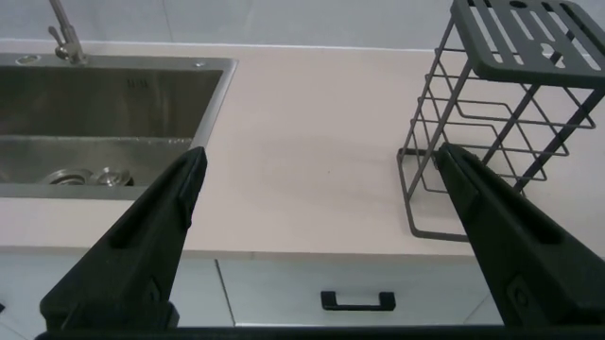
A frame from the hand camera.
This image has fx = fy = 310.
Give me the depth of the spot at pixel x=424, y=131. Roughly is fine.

approximately 20 in

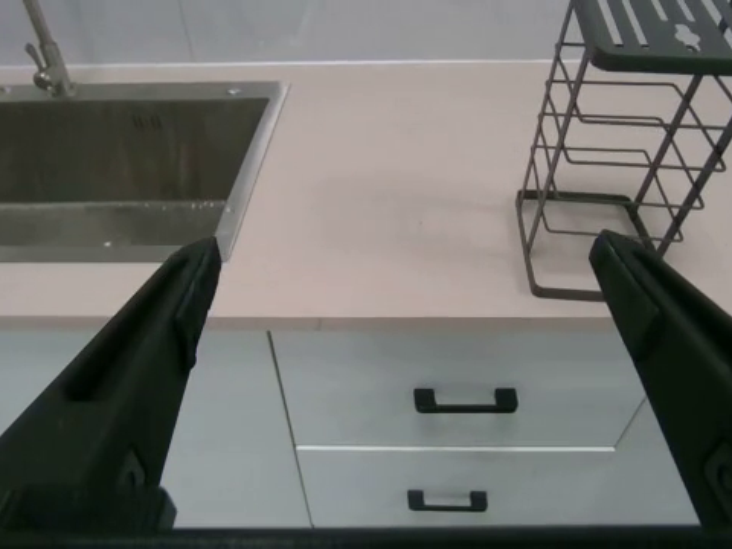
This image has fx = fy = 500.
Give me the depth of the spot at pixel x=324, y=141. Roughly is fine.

approximately 25 in

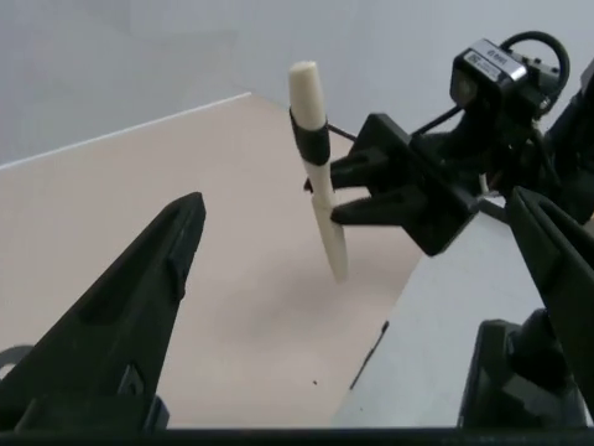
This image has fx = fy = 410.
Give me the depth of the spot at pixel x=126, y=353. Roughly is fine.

approximately 3 in

